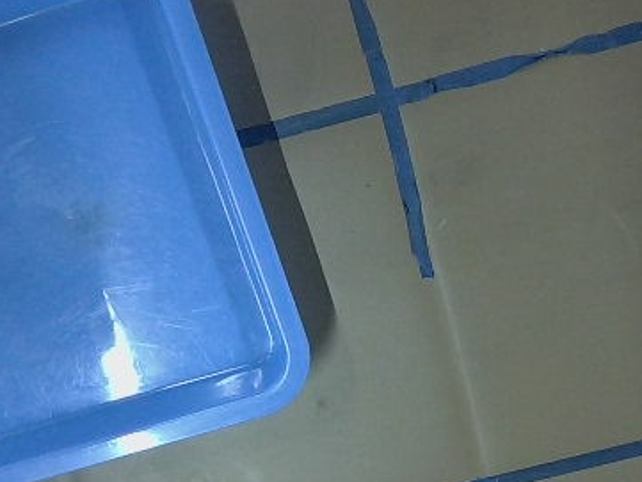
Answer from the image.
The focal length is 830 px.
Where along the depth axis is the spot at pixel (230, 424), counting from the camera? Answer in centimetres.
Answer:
46.9 centimetres
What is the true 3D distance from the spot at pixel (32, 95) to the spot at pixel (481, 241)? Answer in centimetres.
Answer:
25.6 centimetres
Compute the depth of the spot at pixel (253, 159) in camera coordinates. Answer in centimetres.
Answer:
46.7 centimetres
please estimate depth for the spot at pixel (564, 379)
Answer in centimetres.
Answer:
47.6 centimetres
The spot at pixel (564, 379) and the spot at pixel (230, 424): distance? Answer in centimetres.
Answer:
19.7 centimetres
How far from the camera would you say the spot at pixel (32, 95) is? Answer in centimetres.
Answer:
47.0 centimetres
